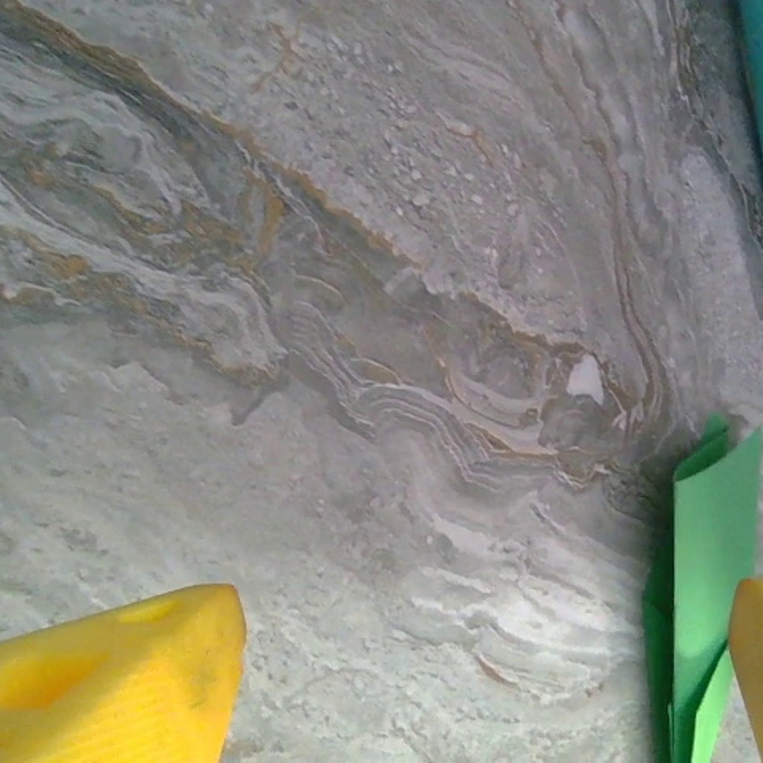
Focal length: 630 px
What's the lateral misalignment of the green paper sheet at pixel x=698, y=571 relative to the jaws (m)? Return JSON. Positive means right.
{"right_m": 0.096}
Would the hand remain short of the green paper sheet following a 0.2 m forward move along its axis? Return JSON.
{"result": false}
